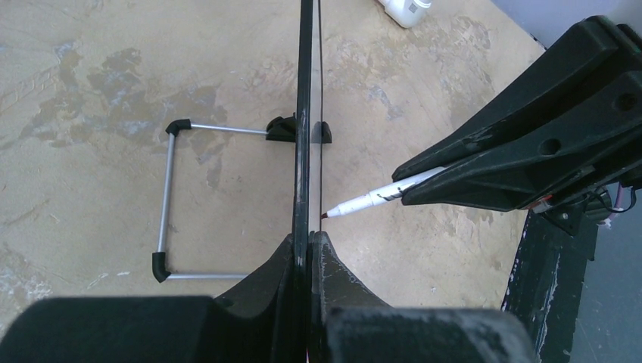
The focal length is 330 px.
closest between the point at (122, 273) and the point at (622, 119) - The point at (622, 119)
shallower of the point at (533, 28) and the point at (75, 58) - The point at (75, 58)
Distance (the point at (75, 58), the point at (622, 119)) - 0.425 m
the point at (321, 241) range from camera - 0.128 m
